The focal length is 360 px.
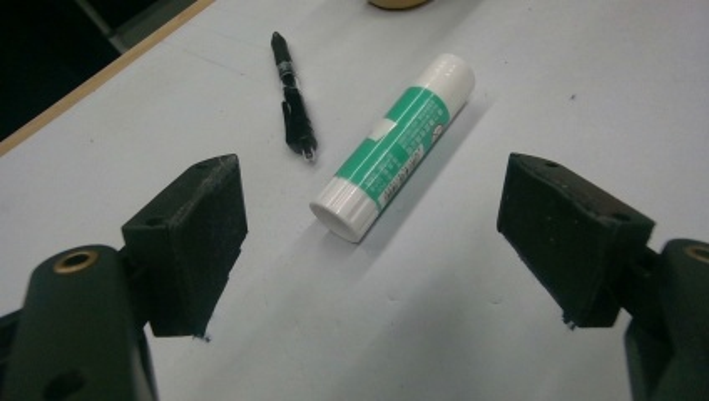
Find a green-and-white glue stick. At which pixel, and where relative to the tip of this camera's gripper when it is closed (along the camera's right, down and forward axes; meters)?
[393,146], offset (0.011, -0.018, 0.043)

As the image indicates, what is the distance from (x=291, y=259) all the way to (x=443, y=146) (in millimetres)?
88

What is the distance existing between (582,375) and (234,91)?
25.1 centimetres

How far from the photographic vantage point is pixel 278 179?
0.631 feet

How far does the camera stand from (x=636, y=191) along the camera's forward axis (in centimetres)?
13.3

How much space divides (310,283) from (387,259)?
33 mm

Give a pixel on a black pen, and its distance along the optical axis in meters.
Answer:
[293, 96], 0.217 meters

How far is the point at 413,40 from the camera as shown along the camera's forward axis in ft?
0.75

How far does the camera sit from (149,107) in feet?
0.93

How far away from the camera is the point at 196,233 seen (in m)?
0.08

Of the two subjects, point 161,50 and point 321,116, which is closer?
point 321,116

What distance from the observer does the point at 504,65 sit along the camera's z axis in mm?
191

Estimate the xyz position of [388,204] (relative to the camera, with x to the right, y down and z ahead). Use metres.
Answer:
(0.015, 0.002, 0.162)

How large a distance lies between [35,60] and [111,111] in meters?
1.36

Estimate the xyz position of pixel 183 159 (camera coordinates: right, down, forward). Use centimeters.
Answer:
(-10.8, -2.6, 22.8)

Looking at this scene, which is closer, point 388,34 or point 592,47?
point 592,47

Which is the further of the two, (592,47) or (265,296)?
(592,47)

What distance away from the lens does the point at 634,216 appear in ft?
0.24

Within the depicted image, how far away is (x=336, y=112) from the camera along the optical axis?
0.21m
